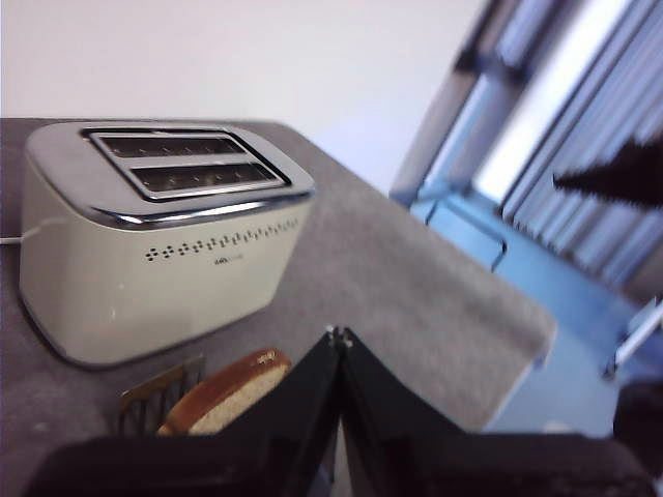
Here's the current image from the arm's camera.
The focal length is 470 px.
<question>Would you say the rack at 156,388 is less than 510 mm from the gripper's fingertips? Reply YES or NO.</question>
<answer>YES</answer>
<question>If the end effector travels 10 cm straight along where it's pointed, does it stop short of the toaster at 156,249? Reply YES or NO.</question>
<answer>YES</answer>
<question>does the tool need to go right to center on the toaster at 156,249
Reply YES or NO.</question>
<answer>NO</answer>
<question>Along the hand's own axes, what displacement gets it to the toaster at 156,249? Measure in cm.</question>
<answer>Left 14.3 cm / down 5.7 cm / forward 23.8 cm</answer>
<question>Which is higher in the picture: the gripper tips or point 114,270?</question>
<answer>Point 114,270</answer>
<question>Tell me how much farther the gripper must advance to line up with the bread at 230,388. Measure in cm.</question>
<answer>15.1 cm</answer>
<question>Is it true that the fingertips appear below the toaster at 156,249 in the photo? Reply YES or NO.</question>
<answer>YES</answer>
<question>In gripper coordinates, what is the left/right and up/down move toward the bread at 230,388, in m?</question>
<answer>Left 0.072 m / down 0.122 m</answer>
